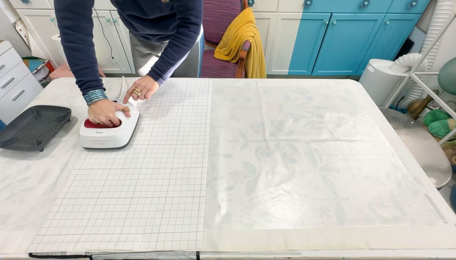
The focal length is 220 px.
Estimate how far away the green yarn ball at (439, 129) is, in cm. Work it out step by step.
Edges: (427, 127), (454, 127)
Physical size ≈ 18.2 cm
Size in the image = 454 - 427 = 27 px
Depth = focal length × physical size / size in the image = 220 × 18.2 / 27 = 148.3 cm
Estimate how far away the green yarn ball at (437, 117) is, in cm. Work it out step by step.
Edges: (423, 123), (448, 113)
Physical size ≈ 19.6 cm
Size in the image = √((448 - 423)² + (123 - 113)²) = 27 px
Depth = focal length × physical size / size in the image = 220 × 19.6 / 27 = 159.7 cm
